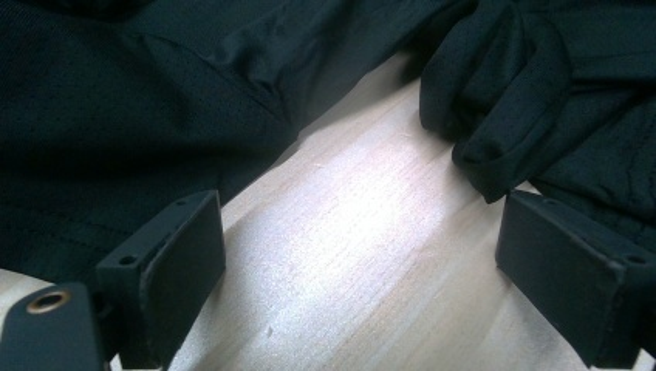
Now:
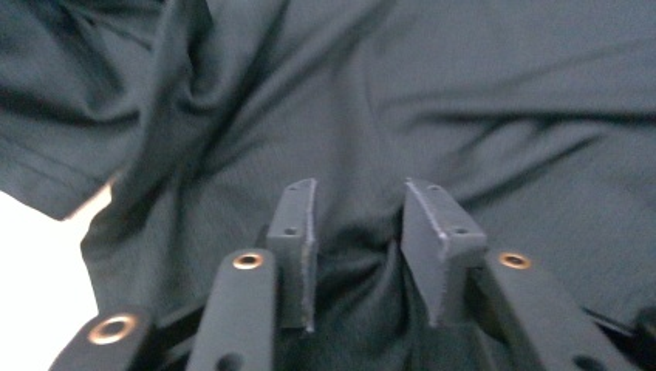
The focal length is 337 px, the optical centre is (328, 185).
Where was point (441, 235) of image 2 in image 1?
moved
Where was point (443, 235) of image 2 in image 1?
moved
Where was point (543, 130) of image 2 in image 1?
out of view
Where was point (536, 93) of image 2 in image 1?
out of view
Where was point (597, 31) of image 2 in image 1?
out of view
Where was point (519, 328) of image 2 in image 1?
on the gripper
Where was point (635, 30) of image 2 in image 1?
out of view
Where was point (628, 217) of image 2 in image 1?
out of view
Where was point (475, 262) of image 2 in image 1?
on the gripper
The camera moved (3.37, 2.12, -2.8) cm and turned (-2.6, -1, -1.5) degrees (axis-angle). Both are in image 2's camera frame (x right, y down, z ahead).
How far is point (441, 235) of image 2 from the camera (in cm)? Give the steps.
In image 1: it moved, so can't triangulate
Estimated depth ~ 7.3 cm
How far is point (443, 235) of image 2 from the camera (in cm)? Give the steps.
In image 1: it moved, so can't triangulate
Estimated depth ~ 7.2 cm
